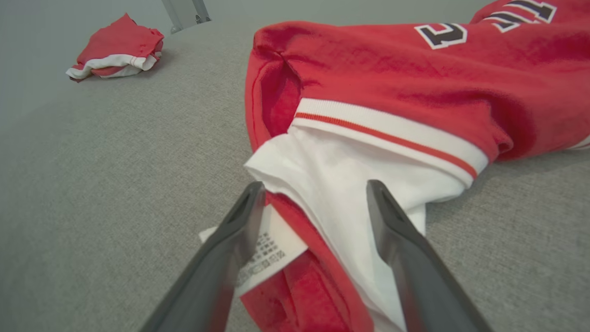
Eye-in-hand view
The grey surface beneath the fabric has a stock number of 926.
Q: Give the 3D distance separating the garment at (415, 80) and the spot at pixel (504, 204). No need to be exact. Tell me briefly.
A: Looks like 8 centimetres.
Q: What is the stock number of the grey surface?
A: The stock number of the grey surface is 926.
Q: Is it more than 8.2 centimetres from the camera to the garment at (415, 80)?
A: Yep.
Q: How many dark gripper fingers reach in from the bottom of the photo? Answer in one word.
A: Two
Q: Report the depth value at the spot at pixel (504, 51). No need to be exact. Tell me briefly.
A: Looks like 14 centimetres.
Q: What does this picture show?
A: A red and white garment with lettering lies on a grey surface in front of two dark gripper fingers, with a smaller folded red and white cloth item farther back.
